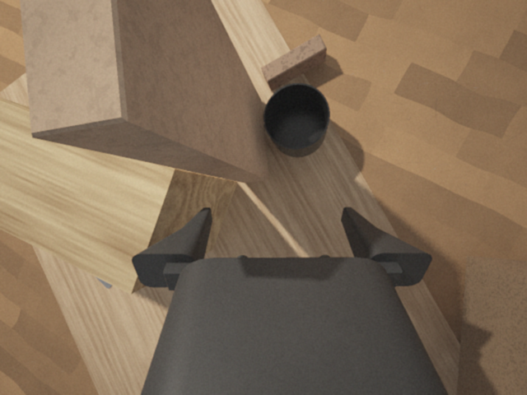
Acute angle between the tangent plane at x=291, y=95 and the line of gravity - 0 deg
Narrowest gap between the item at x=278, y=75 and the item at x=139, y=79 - 1.2 cm
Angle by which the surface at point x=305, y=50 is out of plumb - 90 deg
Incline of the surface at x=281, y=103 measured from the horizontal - 90 deg
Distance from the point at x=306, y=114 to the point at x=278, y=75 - 4.1 cm
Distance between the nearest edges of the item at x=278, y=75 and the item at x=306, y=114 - 1.9 cm
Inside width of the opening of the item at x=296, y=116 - 4.7 cm
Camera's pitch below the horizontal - 80 deg
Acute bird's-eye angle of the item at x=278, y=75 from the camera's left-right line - 26 deg
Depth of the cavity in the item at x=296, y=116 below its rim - 3.9 cm
